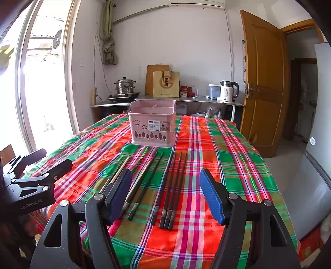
Is the basket @ (153, 126) set back farther from the camera than the spot at pixel (267, 85)?
Answer:
Nope
Checking: how far is the spot at pixel (166, 190) from my camera right now? Report lengths in m. Round it. Digits only.
Answer:
0.25
Range to the spot at pixel (114, 195)? Report lengths in m. Round it. Digits only.
Answer:
0.08
So how far away from us is the spot at pixel (171, 55) in this picture? Report lengths in m. Round it. Digits only.
Answer:
1.49
